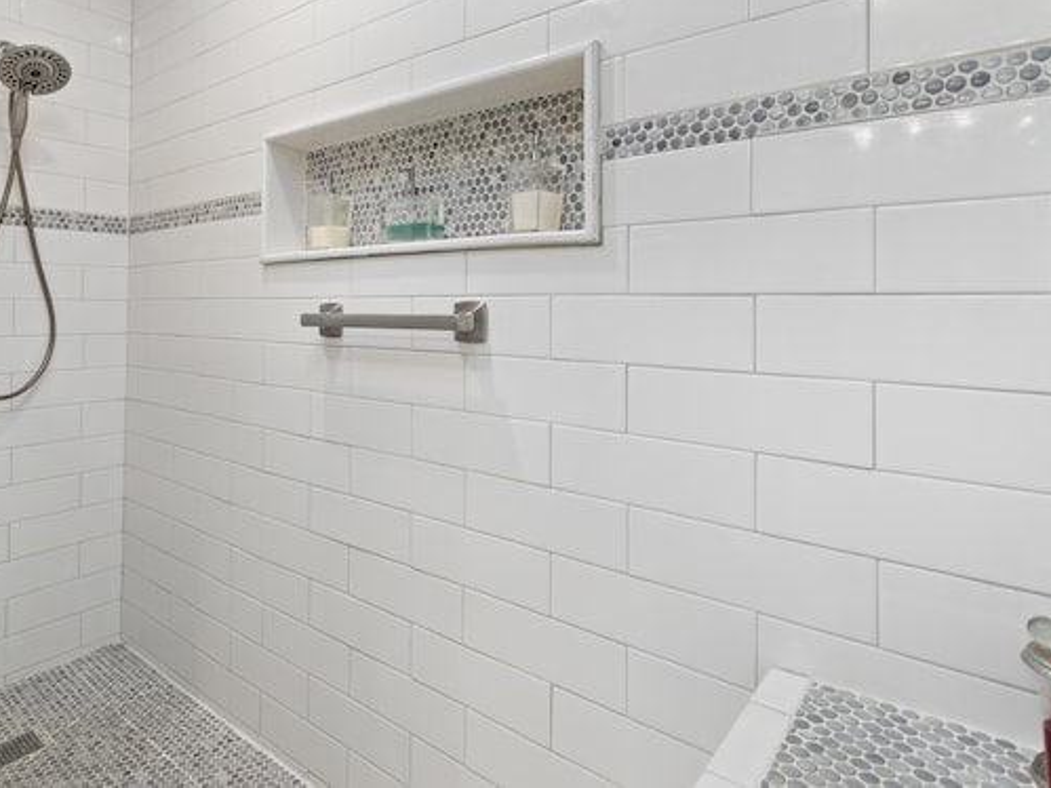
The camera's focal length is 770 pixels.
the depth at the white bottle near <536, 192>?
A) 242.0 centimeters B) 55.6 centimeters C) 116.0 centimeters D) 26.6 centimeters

C) 116.0 centimeters

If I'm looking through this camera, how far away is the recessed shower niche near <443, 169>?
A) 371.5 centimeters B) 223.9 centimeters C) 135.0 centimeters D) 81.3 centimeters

C) 135.0 centimeters

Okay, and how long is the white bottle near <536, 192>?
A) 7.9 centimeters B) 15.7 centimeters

B) 15.7 centimeters

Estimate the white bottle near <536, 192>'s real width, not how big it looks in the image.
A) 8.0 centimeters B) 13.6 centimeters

A) 8.0 centimeters

